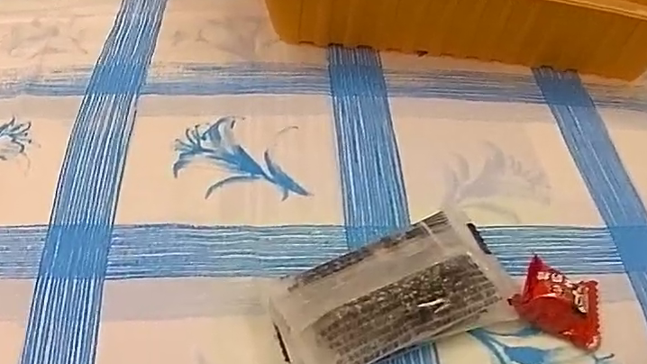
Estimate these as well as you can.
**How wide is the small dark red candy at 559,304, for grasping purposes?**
It's about 0.022 meters across.

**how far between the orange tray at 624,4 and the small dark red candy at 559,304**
About 0.169 meters, straight-line.

